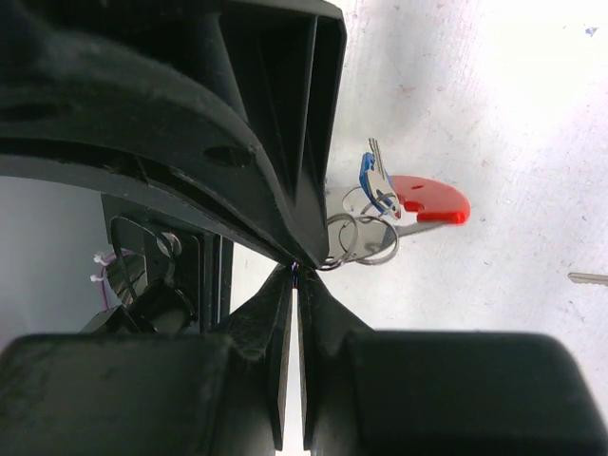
> How much is the distance from the surface at 427,108 to the surface at 42,278, in centimetres? Roughly is fine. Answer in JSON.
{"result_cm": 54}
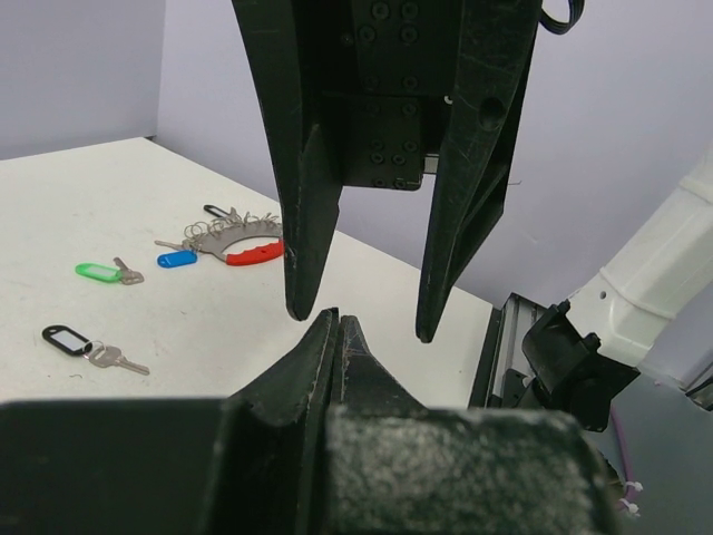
> How much is the distance from the surface at 138,98 to the surface at 648,205, in centimetres? Roughly is fine. Answer in JSON.
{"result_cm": 85}
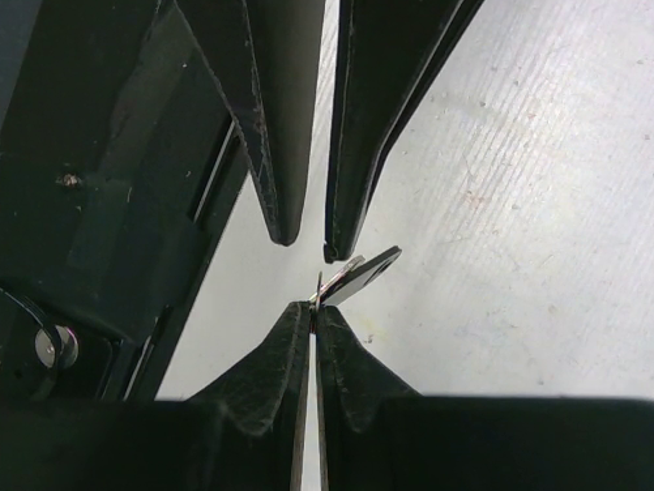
> How much is the distance from the surface at 419,127 to the surface at 585,375, in centimetres? Roughly is fine. Answer in JSON.
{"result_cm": 17}
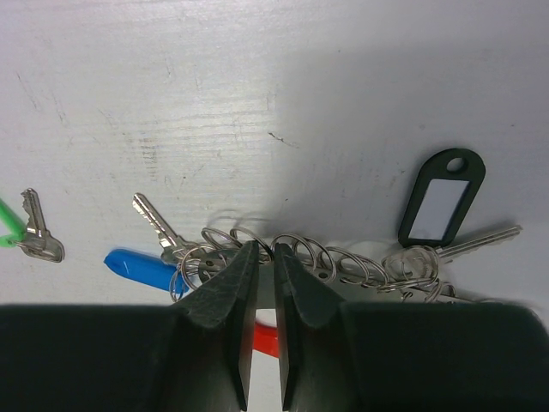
> How much is the distance from the surface at 261,26 to the surface at 396,21, in centimetres? Roughly is fine. Answer in JSON.
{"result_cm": 4}
